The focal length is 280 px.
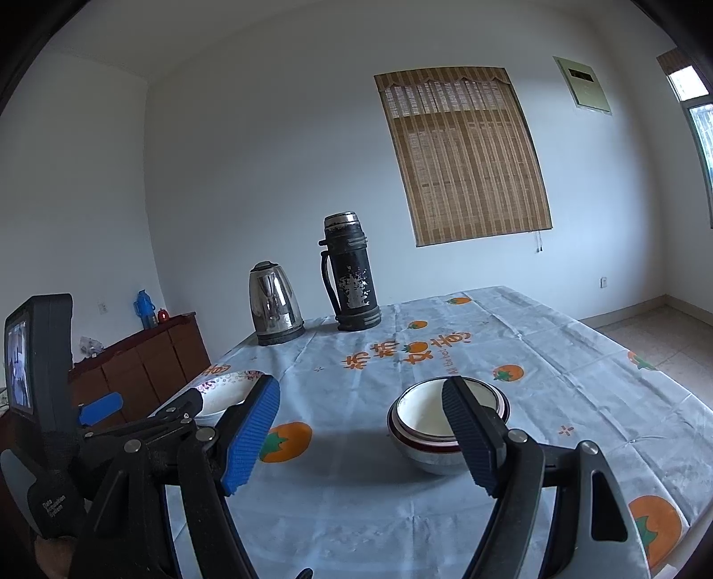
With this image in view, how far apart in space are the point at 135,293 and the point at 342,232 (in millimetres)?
2537

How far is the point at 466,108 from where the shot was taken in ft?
5.462

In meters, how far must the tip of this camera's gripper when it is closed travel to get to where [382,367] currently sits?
0.403

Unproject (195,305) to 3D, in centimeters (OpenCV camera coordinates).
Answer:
(-161.4, -1.2, 235.8)

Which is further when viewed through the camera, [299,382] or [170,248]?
[170,248]

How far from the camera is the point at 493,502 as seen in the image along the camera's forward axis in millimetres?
184

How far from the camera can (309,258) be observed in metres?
2.090

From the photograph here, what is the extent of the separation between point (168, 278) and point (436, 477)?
9.814 feet

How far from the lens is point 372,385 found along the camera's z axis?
1.518 ft

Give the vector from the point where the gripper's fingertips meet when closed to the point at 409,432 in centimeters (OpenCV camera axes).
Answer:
(4.5, 8.0, 10.1)

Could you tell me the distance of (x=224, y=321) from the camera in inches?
92.48

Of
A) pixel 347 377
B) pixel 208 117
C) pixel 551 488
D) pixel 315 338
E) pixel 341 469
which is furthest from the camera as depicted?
pixel 208 117

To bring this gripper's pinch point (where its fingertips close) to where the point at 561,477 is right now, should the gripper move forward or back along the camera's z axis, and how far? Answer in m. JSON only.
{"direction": "back", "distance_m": 0.067}

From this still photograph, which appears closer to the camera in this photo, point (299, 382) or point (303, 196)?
point (299, 382)

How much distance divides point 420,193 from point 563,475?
6.874 feet

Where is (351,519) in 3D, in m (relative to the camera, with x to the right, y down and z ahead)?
(-0.007, 0.204, 0.203)

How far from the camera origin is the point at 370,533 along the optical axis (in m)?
0.184

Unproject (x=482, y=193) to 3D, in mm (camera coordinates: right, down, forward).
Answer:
(948, -874, 1828)

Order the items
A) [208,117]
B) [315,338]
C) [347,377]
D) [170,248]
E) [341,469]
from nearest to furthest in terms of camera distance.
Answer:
[341,469]
[347,377]
[315,338]
[208,117]
[170,248]

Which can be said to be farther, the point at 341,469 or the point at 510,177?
the point at 510,177

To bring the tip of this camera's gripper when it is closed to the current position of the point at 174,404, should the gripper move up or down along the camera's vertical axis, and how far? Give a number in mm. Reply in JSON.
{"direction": "down", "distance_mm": 29}

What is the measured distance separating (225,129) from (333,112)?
3.346 ft

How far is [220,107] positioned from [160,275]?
1.833m

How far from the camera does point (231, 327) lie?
2.356 m

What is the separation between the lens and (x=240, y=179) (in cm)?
199.7

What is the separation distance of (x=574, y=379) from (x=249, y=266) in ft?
7.534

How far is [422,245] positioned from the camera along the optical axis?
2.001 meters
